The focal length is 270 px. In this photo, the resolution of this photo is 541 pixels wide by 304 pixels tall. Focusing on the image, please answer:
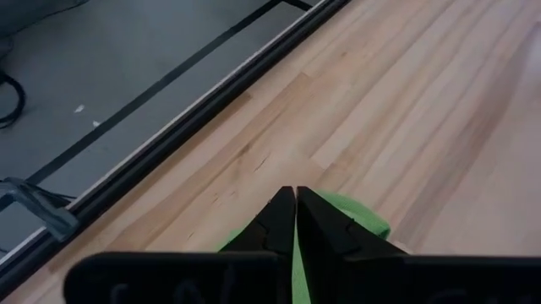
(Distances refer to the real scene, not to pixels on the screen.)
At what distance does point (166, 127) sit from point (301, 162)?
16.9 cm

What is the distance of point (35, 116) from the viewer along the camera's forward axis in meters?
1.555

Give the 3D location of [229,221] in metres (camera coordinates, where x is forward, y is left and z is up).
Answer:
(0.285, 0.045, -0.070)

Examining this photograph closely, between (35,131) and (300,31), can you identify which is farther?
(35,131)

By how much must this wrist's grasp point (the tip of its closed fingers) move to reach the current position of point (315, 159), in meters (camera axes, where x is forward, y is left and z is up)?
(0.206, -0.040, 0.014)

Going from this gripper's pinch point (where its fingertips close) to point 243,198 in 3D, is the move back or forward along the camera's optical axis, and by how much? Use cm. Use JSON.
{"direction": "forward", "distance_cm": 18.8}

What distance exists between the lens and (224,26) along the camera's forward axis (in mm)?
1882

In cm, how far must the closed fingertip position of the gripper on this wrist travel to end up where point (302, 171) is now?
20.1

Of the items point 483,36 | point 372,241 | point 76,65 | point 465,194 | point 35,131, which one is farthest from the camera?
point 76,65

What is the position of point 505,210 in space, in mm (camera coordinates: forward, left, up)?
(273, -236, -57)

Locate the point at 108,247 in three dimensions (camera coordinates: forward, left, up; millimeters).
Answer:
(279, 169, -96)

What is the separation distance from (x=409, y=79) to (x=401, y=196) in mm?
172

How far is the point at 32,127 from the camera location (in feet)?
4.985

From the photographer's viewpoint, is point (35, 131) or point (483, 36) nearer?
point (483, 36)

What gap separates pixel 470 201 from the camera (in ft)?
0.918

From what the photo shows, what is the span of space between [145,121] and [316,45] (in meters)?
1.328

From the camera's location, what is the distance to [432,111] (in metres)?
0.339

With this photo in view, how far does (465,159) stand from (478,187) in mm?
34

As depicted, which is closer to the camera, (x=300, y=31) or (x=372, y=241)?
(x=372, y=241)

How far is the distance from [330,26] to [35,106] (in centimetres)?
189.3

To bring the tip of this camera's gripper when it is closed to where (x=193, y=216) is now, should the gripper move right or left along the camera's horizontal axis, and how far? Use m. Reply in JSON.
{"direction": "left", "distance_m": 0.093}

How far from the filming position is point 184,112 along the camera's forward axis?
13.55 inches

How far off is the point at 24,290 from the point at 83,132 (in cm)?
147.7

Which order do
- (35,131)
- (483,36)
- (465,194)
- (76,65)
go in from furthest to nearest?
1. (76,65)
2. (35,131)
3. (483,36)
4. (465,194)

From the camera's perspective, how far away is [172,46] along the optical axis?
1.806 m

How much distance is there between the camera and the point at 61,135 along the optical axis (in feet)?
4.847

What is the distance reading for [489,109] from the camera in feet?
1.099
